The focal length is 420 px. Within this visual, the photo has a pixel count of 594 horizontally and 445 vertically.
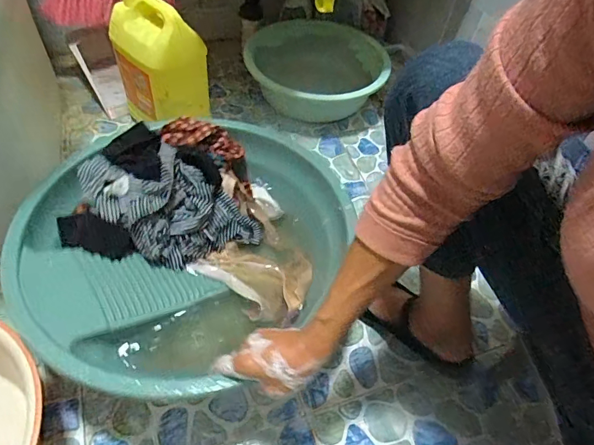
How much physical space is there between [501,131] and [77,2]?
1.145m

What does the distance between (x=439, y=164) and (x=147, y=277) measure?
18.48 inches

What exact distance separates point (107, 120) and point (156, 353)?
692 millimetres

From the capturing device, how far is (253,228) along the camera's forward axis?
75.5 cm

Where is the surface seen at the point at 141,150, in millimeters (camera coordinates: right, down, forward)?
(-251, -116, 690)

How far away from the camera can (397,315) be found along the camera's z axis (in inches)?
27.25

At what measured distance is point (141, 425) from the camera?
60.2 centimetres

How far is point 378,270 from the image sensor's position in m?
0.416

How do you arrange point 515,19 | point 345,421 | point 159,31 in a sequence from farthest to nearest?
point 159,31, point 345,421, point 515,19

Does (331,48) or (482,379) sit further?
(331,48)

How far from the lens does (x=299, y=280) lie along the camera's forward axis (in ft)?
2.332

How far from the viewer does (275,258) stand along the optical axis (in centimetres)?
73.8

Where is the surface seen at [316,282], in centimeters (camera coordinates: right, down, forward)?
(3.2, 10.0, 70.3)

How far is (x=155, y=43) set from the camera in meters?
0.849

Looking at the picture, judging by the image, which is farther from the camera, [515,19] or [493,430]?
[493,430]

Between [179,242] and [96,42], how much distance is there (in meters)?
0.820

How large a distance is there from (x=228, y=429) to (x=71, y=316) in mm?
266

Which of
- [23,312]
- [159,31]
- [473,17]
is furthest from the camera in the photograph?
[473,17]

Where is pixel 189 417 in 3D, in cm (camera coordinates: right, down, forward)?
(-15.6, 28.2, 61.3)

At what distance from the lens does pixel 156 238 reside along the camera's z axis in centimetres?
65.0

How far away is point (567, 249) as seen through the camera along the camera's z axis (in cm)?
28.8

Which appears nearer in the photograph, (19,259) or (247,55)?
(19,259)

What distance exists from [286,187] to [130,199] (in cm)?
27.3
